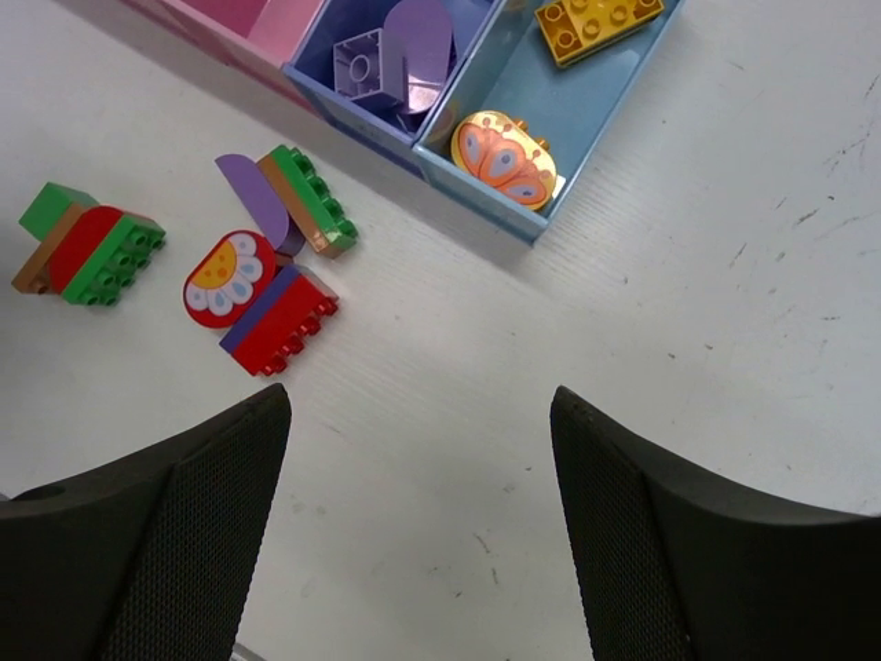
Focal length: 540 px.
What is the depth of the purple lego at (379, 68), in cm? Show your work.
Real size ~ 3.8 cm
Edges: (335, 72), (405, 67)
Apparent size = sqrt((405 - 335)**2 + (72 - 67)**2) = 70 px
Depth = focal length * real size / apparent size = 540 * 3.8 / 70 = 29.3 cm
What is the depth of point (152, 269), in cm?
34.7
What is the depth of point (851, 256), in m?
0.310
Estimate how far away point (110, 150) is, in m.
0.346
